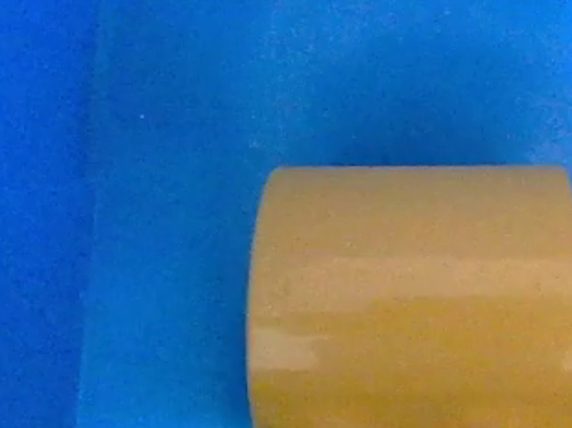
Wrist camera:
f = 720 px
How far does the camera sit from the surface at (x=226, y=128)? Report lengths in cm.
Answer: About 10.2cm
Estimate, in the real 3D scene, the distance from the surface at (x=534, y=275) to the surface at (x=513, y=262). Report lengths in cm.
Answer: About 0.2cm
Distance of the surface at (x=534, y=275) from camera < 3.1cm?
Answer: No
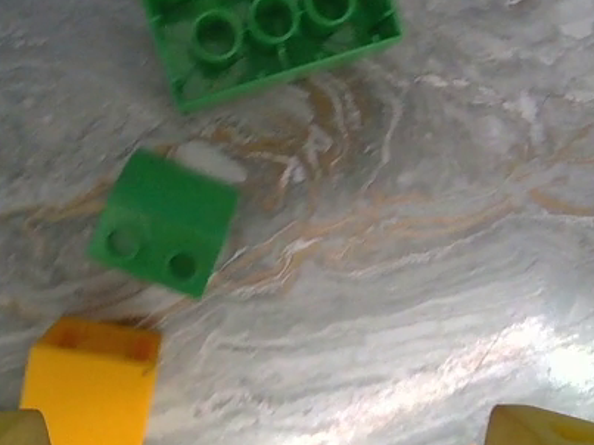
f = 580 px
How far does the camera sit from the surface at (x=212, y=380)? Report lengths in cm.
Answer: About 17.8cm
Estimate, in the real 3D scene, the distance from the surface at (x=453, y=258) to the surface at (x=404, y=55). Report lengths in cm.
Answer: About 6.6cm
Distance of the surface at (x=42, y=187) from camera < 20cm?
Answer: Yes
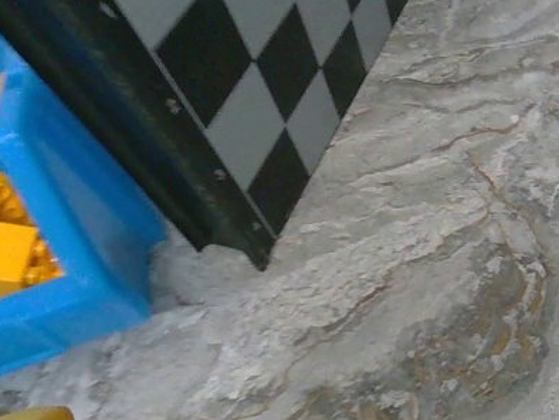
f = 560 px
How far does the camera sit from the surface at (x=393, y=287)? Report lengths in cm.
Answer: About 24.3cm
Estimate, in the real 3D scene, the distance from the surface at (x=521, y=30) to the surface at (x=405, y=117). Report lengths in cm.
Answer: About 8.8cm
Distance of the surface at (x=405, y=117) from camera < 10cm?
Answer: No
